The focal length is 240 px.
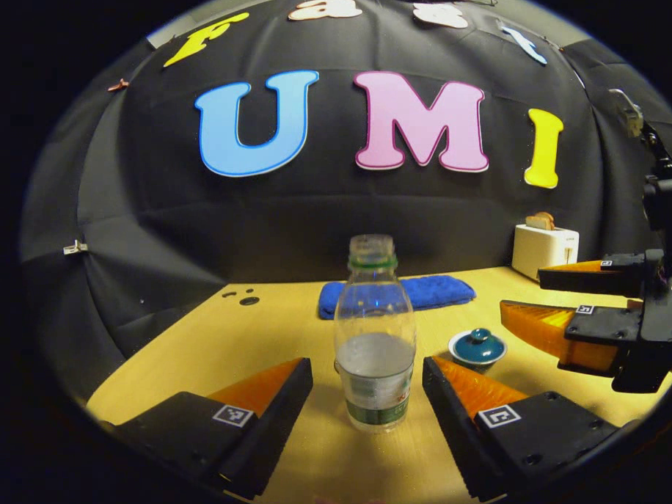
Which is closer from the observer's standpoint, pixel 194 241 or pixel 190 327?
pixel 190 327

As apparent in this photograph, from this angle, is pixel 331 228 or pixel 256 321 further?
pixel 331 228

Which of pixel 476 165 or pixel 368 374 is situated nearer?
pixel 368 374

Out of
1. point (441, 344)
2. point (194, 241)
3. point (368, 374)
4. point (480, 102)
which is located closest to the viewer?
point (368, 374)

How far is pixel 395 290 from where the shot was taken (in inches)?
5.79

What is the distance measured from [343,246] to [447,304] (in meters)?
0.308

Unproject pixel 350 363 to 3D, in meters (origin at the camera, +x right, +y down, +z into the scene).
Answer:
(0.008, 0.091, 0.155)

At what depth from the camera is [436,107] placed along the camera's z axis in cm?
45.3

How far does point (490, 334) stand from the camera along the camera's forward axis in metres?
0.251

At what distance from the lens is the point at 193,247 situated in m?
0.626

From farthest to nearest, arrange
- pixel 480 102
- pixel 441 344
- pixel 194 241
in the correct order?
pixel 194 241 → pixel 480 102 → pixel 441 344

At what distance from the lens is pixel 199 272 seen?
0.660 m

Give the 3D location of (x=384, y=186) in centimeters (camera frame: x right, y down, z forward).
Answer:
(11.3, -18.0, 54.9)

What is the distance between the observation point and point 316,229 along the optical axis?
60.2cm

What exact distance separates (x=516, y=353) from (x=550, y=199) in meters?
0.632

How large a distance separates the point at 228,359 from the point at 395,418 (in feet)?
1.001

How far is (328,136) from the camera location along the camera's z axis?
49.7 cm

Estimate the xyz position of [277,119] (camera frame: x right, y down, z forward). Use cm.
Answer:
(-15.2, -35.7, 47.4)

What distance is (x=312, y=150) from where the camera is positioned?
0.512 meters

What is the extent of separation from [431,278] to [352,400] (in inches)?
19.18

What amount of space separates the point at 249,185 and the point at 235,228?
135 millimetres

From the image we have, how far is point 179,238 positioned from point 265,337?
17.92 inches

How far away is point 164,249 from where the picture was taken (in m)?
0.631
